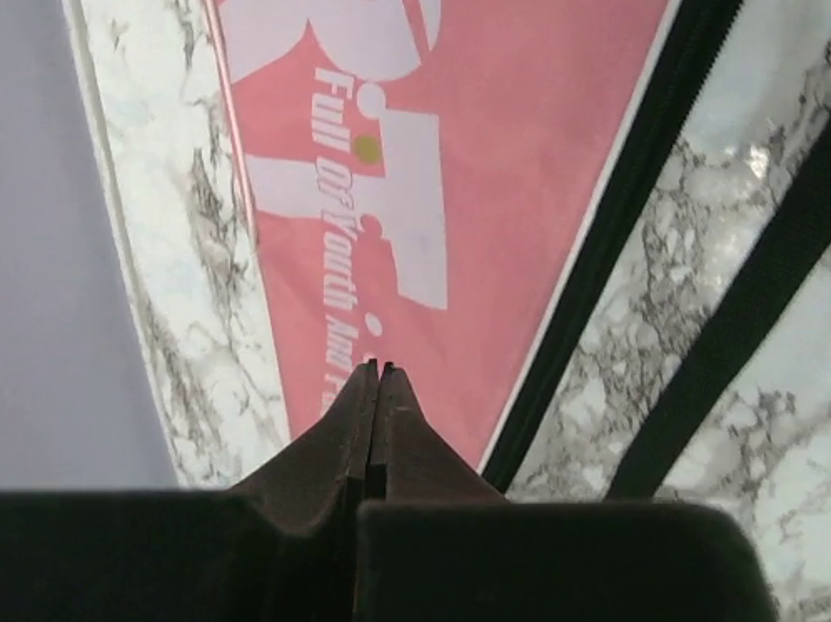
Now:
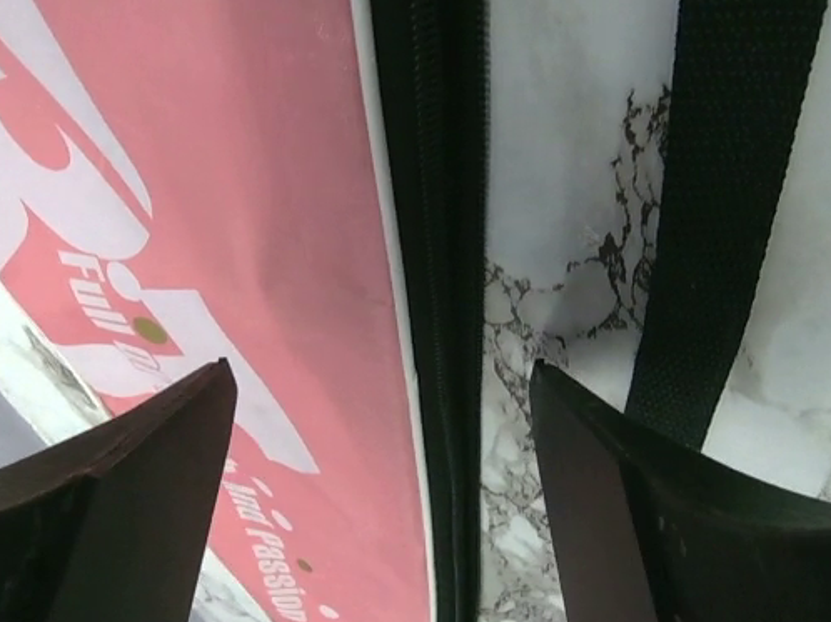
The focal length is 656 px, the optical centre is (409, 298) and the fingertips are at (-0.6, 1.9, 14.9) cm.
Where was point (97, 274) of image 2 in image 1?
[346, 92]
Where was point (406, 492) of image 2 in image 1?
[517, 347]
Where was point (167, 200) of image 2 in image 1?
[455, 37]
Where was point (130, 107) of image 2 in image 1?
out of view
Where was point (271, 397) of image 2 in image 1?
[442, 231]
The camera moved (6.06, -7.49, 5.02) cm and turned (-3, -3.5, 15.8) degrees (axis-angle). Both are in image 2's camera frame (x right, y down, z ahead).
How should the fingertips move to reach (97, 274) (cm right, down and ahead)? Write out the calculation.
In image 1: (346, 92)
Lens distortion: small
Without the rotation = (346, 92) rotated by (3, 3.5, -15.8) degrees = (326, 75)
Disparity in x = 326 - 97 = 229 px
Pixels from centre = 326 - 409 = -83 px
Depth = (focal length * move right - pixels from centre * move ahead) / disparity = (656 * 6.06 - (-83) * 5.02) / 229 = (3975.36 - (-416.66)) / 229 = 4392.02 / 229 = 19.2 cm
Right of the camera = (x - centre x) * depth / focal length = (97 - 409) * 19.2 / 656 = -9.1 cm
Down from the camera = (y - centre y) * depth / focal length = (274 - 298) * 19.2 / 656 = -0.7 cm
From the fingertips = (right, down, depth) - fingertips = (-9.1, -0.7, 19.2) - (-0.6, 1.9, 14.9) = (-8.5, -2.6, 4.3) cm
If I closed now, would that point be between the fingertips? no
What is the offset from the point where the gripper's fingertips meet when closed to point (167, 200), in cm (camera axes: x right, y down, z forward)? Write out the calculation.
In image 1: (455, 37)
Lens distortion: small
Without the rotation = (455, 37) rotated by (3, 3.5, -15.8) degrees = (417, -12)
Disparity in x = 417 - 167 = 250 px
Pixels from centre = 417 - 409 = 8 px
Depth = (focal length * move right - pixels from centre * move ahead) / disparity = (656 * 6.06 - 8 * 5.02) / 250 = (3975.36 - 40.16) / 250 = 3935.2 / 250 = 15.7 cm
Right of the camera = (x - centre x) * depth / focal length = (167 - 409) * 15.7 / 656 = -5.8 cm
Down from the camera = (y - centre y) * depth / focal length = (200 - 298) * 15.7 / 656 = -2.3 cm
From the fingertips = (right, down, depth) - fingertips = (-5.8, -2.3, 15.7) - (-0.6, 1.9, 14.9) = (-5.2, -4.2, 0.8) cm
If I closed now, would that point be between the fingertips? no
